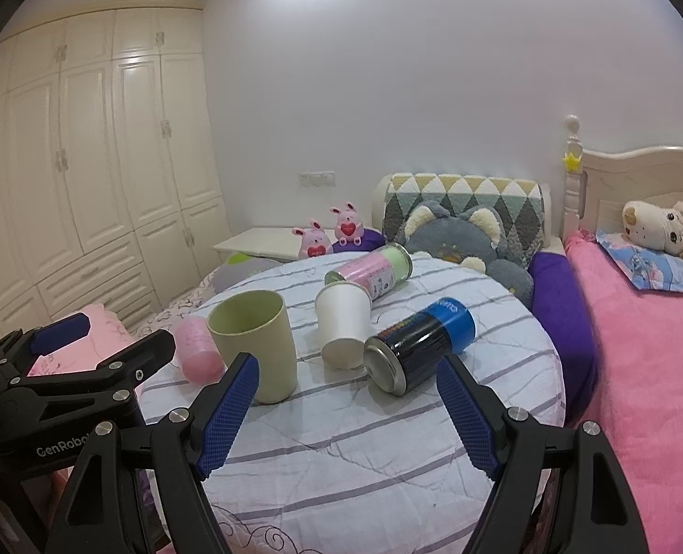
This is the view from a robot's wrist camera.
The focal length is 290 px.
Question: Tell me how far into the scene the surface at (219, 300) sits, measured from the camera. Give it in cm. Round it. Leave out the unit.
Answer: 48

Question: Of the surface at (353, 109) and the surface at (112, 342), which is a longer way from the camera?
Answer: surface at (353, 109)

Question: Verify: the surface at (323, 76) has smaller depth from the camera than the surface at (332, 365).
Answer: no

Question: The surface at (113, 193) and the surface at (573, 398): which is further from the camera?
Answer: surface at (113, 193)

Question: distance from the surface at (112, 342) to the surface at (323, 76) (cm)? Round it. Leave out the unit.
Answer: 149

